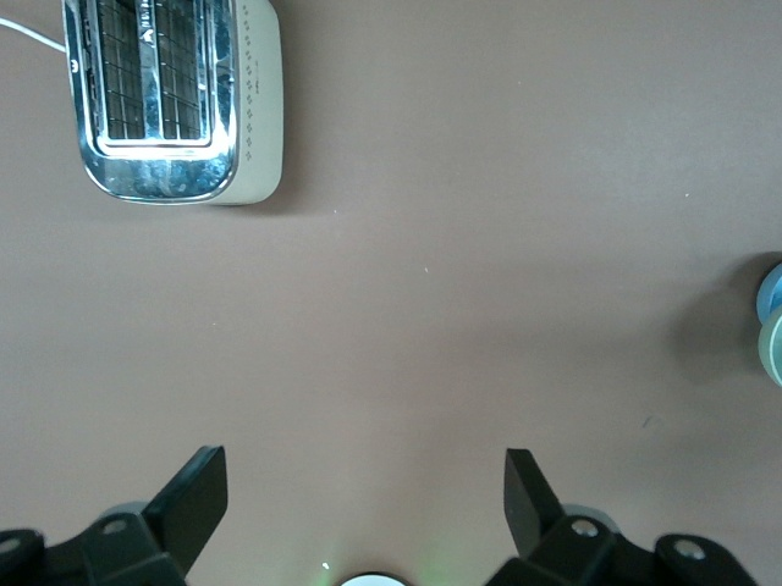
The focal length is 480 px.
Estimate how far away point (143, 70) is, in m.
0.432
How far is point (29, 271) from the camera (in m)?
0.641
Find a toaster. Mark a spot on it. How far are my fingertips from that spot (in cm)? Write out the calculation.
Where the fingertips would meet: at (365, 477), depth ~ 16.4 cm
Toaster: at (177, 78), depth ~ 45.3 cm
Forward = object depth - fingertip depth = 45.3 - 16.4 = 28.9 cm
Right of the fingertips ~ -19.9 cm
Down from the fingertips ~ -27.4 cm
Straight-line distance = sqrt(forward**2 + right**2 + down**2) = sqrt(28.9**2 + (-19.9)**2 + (-27.4)**2) = 44.5 cm
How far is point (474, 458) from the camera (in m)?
0.666
